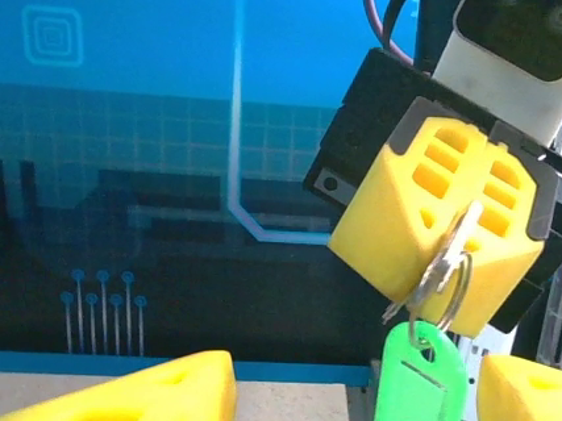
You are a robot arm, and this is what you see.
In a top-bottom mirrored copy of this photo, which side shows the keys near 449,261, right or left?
right
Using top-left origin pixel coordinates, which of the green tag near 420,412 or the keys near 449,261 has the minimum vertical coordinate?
the keys
